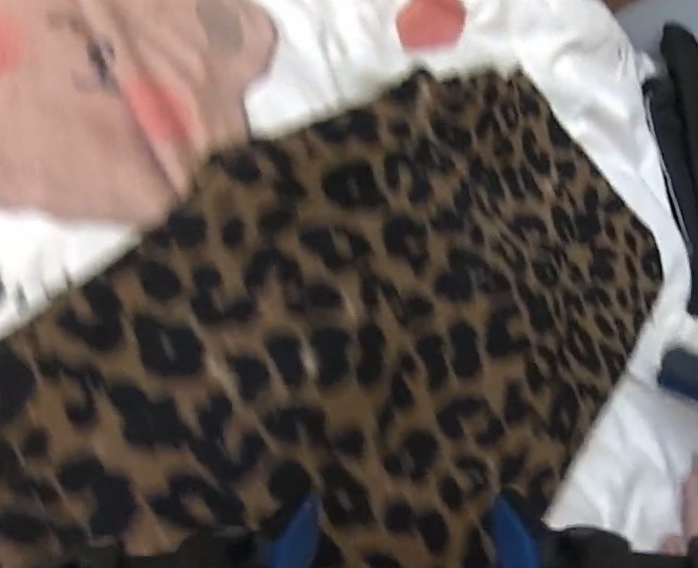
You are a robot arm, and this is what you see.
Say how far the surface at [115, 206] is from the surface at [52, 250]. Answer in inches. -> ~1.2 inches
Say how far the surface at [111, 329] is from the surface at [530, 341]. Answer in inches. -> ~7.5 inches
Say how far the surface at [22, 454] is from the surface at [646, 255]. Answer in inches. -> ~14.9 inches
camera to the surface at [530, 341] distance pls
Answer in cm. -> 27.4 centimetres from the camera.
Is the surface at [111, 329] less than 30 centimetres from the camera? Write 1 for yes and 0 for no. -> 1
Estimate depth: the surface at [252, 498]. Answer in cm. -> The camera is 19.2 centimetres from the surface at [252, 498].
